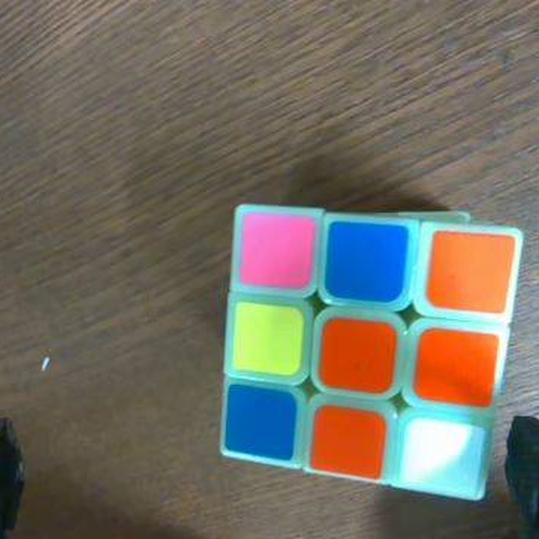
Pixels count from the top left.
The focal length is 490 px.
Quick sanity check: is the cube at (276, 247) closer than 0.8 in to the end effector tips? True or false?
false
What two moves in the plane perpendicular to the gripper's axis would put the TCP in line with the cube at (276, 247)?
right by 0.2 in and up by 1.3 in
